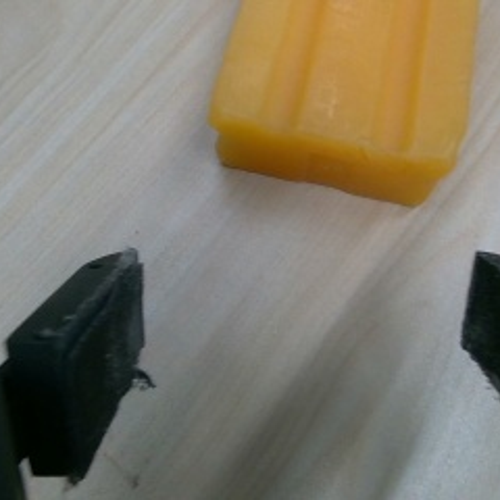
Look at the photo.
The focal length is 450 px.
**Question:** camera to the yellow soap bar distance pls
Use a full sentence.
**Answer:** In camera coordinates, the yellow soap bar has a depth of 5.0 in.

